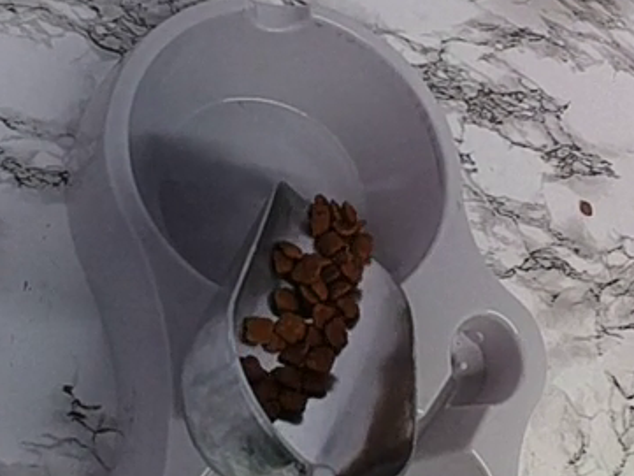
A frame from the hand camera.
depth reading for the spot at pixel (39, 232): 214 mm
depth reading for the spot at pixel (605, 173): 348 mm
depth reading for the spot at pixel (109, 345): 208 mm
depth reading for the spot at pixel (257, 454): 115 mm
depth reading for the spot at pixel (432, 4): 338 mm
